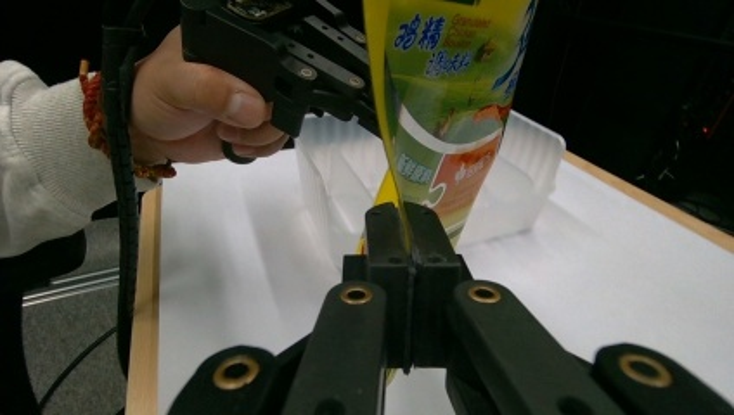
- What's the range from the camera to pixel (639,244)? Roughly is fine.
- Depth: 0.37 meters.
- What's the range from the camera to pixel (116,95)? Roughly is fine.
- Depth: 0.20 meters.
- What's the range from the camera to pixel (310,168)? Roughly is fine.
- Depth: 0.30 meters.
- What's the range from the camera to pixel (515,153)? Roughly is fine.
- Depth: 0.40 meters.
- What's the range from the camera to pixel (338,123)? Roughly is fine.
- Depth: 0.38 meters.
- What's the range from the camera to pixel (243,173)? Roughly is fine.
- Depth: 0.45 meters.
